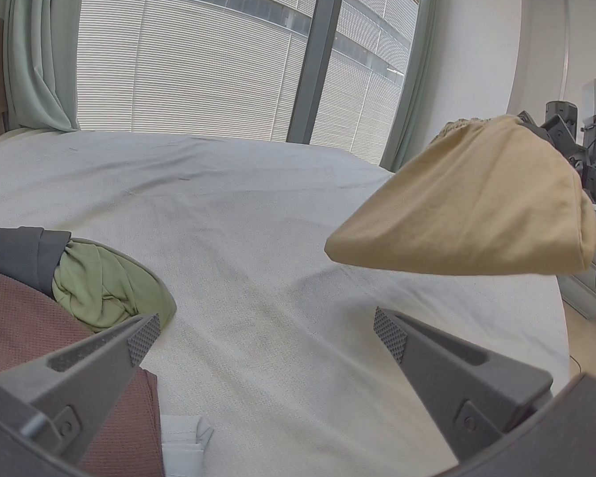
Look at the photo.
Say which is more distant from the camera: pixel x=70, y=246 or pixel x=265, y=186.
pixel x=265, y=186

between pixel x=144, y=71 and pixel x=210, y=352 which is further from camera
pixel x=144, y=71

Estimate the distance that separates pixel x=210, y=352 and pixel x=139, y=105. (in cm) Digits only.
115.2

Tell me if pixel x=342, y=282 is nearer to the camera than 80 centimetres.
Yes.

